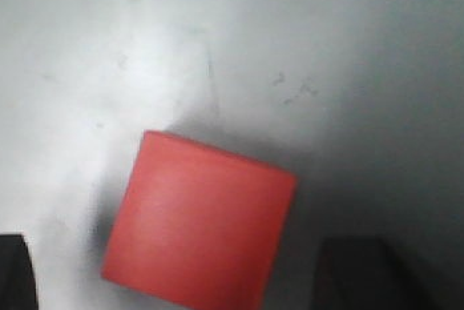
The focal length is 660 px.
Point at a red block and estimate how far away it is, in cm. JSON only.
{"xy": [198, 222], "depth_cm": 14.3}
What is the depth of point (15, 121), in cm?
18.0
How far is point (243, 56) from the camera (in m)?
0.179
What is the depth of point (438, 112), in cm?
17.3
